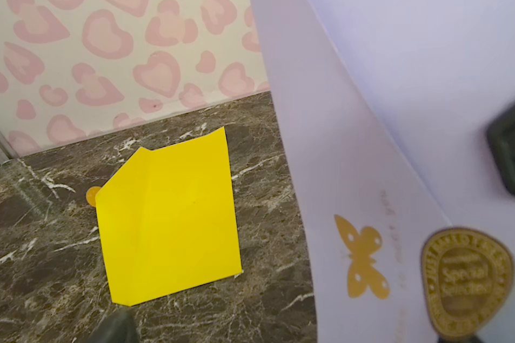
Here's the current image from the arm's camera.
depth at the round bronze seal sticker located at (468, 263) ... 3.1 inches
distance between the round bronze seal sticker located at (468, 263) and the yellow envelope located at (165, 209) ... 15.6 inches
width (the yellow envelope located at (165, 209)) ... 5.6 inches
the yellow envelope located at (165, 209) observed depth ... 16.8 inches
